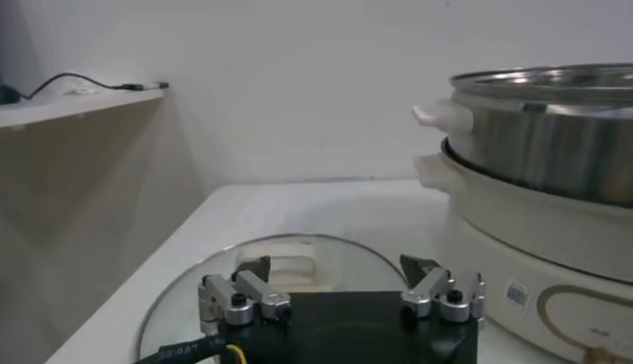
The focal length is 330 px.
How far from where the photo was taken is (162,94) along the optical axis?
0.655 metres

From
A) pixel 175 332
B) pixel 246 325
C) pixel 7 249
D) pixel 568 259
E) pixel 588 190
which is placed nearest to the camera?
pixel 246 325

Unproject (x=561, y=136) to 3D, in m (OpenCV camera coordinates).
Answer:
(0.166, -0.034, 0.220)

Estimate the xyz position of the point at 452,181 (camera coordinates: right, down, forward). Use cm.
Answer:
(12.8, -0.6, 30.7)

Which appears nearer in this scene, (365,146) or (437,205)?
(437,205)

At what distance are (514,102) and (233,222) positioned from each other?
442 millimetres

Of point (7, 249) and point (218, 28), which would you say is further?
point (7, 249)

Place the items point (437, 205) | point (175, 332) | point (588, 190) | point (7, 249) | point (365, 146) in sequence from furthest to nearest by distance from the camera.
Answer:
1. point (7, 249)
2. point (365, 146)
3. point (437, 205)
4. point (175, 332)
5. point (588, 190)

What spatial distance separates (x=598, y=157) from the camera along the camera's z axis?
0.681 ft

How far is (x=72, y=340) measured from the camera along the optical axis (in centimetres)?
32.8

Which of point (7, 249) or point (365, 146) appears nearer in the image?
point (365, 146)

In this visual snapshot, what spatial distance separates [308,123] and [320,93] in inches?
2.54

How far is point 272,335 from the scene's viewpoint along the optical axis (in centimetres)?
14.4

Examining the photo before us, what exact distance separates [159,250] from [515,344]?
1.499 feet

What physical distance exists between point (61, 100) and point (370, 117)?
0.525 meters

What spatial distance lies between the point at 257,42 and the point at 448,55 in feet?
1.178

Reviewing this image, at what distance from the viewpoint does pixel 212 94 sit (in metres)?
0.665

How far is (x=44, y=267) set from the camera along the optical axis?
0.834 meters

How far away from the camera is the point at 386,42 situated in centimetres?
60.2

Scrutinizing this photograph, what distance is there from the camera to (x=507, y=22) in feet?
1.871

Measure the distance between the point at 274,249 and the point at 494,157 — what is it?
0.225 metres

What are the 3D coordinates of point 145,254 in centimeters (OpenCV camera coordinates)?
(-42.4, 16.7, 80.6)

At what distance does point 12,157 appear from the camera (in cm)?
72.1
